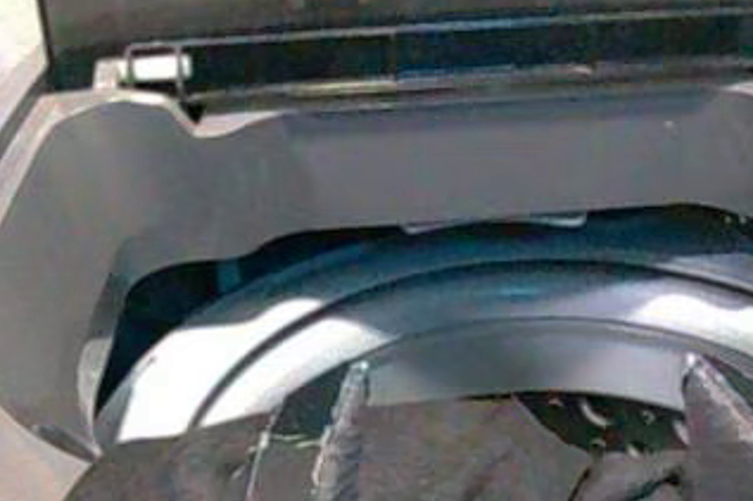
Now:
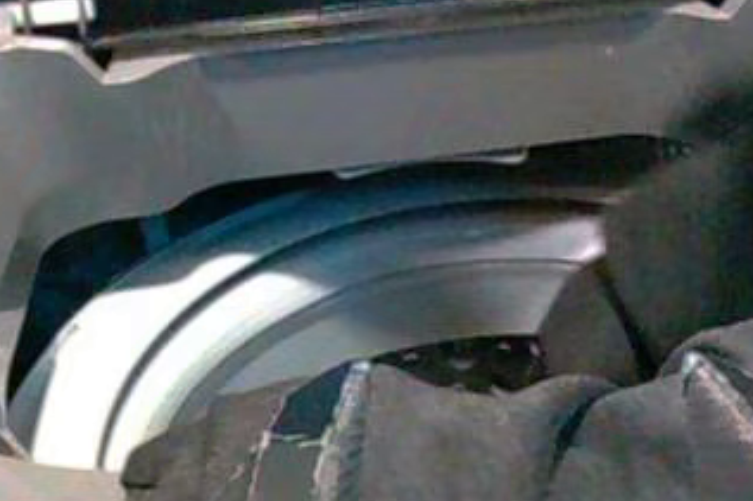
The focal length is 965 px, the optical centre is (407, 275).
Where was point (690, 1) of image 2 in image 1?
[748, 80]
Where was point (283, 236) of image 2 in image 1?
[350, 284]
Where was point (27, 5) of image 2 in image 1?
[131, 62]
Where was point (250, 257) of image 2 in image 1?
[317, 303]
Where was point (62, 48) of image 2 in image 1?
[160, 102]
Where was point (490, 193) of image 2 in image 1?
[551, 253]
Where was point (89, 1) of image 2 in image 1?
[186, 60]
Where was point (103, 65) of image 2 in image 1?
[195, 119]
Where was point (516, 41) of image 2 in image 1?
[581, 111]
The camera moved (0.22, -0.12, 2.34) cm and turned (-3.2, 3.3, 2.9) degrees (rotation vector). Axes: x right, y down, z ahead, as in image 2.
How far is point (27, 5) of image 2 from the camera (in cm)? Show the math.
Same point in image 1: (131, 62)
Lens distortion: small
Without the rotation = (131, 62) rotated by (3.2, -3.3, -2.9) degrees = (53, 16)
Disparity in x = 53 − 27 = 26 px
Pixels from centre = 53 − 407 = -354 px
Depth = (focal length × move right − pixels from centre × move ahead) ÷ disparity = (965 × 0.22 − (-354) × 2.34) ÷ 26 = (212.3 − (-828.36)) ÷ 26 = 1040.66 ÷ 26 = 40.0 cm
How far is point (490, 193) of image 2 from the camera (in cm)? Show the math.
Same point in image 1: (551, 253)
Lens distortion: small
Without the rotation = (551, 253) rotated by (3.2, -3.3, -2.9) degrees = (492, 193)
Disparity in x = 492 − 490 = 2 px, too small to triangulate
Depth ≈ 50.4 cm
